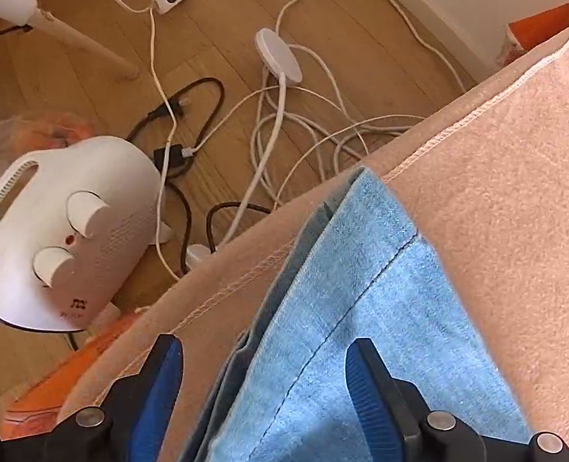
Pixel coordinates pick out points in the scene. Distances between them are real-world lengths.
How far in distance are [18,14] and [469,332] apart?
0.547 m

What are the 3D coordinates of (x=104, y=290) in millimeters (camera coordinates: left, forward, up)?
(208, 419, -69)

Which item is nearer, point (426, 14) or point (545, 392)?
point (545, 392)

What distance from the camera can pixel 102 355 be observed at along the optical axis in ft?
0.565

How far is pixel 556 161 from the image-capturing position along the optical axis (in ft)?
0.577

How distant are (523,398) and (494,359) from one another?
2.8 cm

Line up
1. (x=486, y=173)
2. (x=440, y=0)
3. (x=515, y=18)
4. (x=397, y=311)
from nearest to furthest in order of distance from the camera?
(x=397, y=311)
(x=486, y=173)
(x=515, y=18)
(x=440, y=0)

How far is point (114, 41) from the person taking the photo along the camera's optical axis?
552 millimetres

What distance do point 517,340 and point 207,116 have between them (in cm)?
44.9

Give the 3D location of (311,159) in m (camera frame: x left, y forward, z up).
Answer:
(-0.033, 0.468, 0.085)

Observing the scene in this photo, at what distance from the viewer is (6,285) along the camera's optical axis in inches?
11.56

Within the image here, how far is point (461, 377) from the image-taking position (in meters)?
0.143

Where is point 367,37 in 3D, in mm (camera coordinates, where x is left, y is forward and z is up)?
(-123, 511, 279)

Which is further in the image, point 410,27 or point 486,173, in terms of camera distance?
point 410,27

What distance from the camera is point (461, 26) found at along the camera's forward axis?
0.481m

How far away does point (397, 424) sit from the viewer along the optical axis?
0.076 m

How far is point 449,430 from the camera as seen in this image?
0.071 metres

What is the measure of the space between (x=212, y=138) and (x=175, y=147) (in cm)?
5.7

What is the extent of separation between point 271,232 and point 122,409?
0.385 ft

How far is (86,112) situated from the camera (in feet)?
1.828

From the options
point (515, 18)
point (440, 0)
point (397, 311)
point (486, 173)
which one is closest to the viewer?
point (397, 311)

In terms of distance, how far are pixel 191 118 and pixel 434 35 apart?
1.263ft
